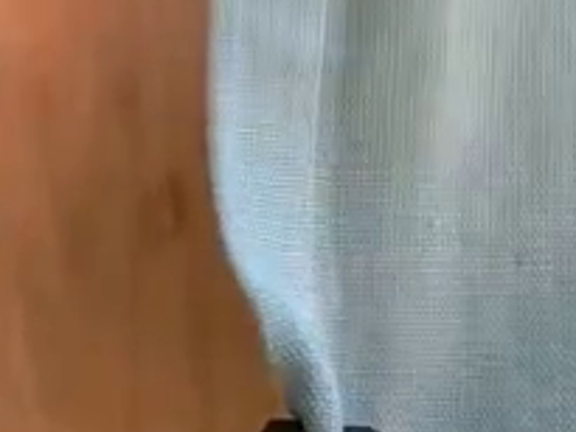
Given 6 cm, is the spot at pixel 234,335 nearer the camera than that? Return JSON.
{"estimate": false}
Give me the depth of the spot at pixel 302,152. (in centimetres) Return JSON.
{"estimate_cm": 12.6}
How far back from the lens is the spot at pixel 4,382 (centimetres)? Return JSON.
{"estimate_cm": 13.3}
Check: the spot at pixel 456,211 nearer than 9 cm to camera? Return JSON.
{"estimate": false}
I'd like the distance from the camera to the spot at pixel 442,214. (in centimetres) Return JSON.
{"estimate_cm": 12.5}
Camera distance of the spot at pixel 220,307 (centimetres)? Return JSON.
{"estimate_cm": 13.1}
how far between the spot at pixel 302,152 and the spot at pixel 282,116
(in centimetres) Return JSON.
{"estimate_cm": 0.6}
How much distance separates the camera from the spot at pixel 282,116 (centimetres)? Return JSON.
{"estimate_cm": 12.6}
